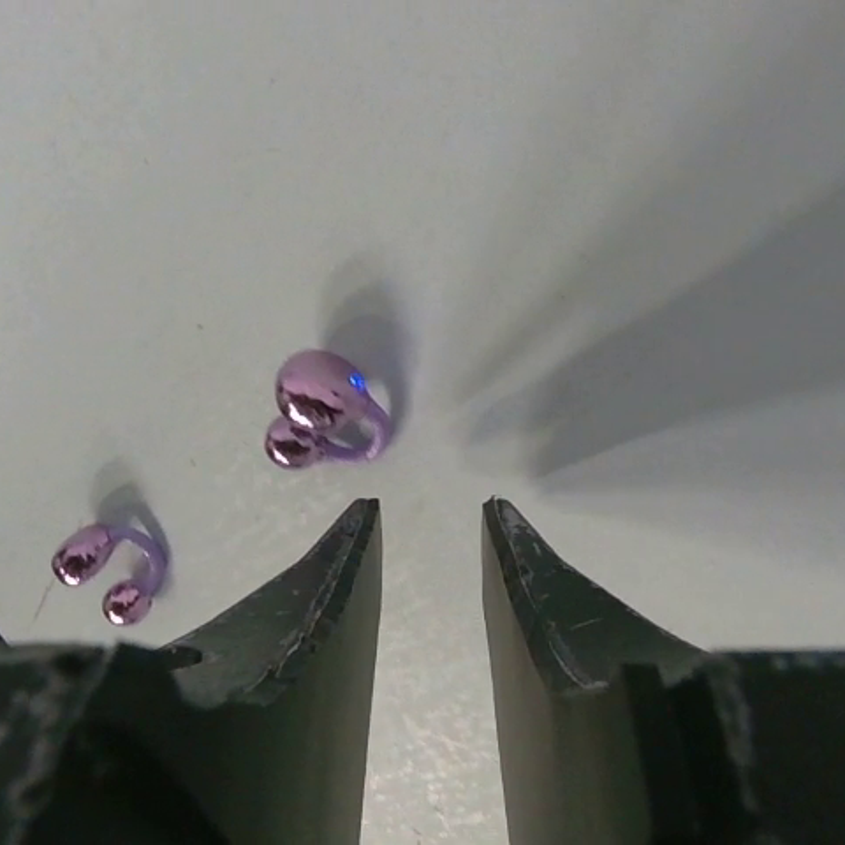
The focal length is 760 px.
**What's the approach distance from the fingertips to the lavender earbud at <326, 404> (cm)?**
1.7 centimeters.

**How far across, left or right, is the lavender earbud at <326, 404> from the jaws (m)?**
0.021 meters left.

